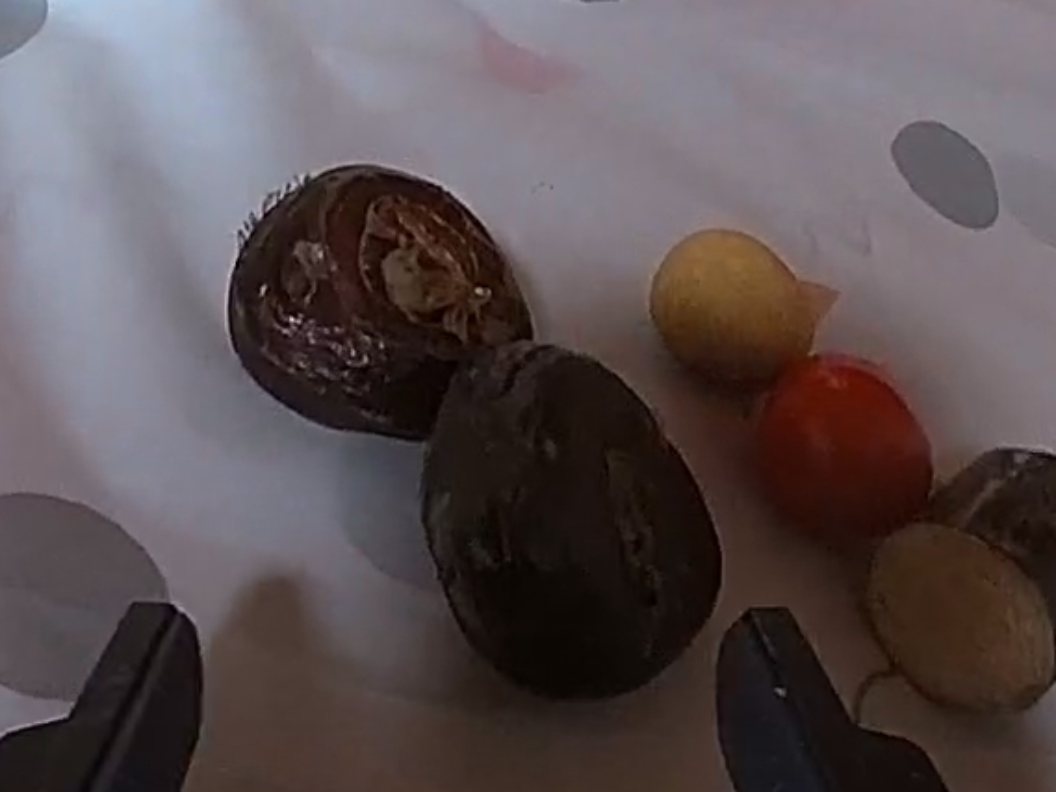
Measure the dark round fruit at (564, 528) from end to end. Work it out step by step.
Actual size ≈ 4.7 cm
Endpoints: (479, 357), (642, 684)
Apparent size = √((642 − 479)² + (684 − 357)²) = 365 px
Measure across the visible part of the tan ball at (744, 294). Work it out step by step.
Actual size ≈ 2.4 cm
Endpoints: (678, 361), (781, 258)
Apparent size = √((781 − 678)² + (361 − 258)²) = 146 px
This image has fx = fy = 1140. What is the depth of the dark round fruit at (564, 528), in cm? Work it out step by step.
Distance from the camera = focal length × actual size / apparent size = 1140 × 4.7 / 365 = 14.7 cm
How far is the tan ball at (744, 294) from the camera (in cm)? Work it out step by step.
Distance from the camera = focal length × actual size / apparent size = 1140 × 2.4 / 146 = 18.7 cm
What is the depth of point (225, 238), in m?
0.182
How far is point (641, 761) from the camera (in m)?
0.145
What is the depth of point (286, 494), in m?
0.157
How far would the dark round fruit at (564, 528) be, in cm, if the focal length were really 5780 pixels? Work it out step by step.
Distance from the camera = focal length × actual size / apparent size = 5780 × 4.7 / 365 = 74.4 cm
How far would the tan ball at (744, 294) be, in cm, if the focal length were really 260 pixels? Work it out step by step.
Distance from the camera = focal length × actual size / apparent size = 260 × 2.4 / 146 = 4.3 cm
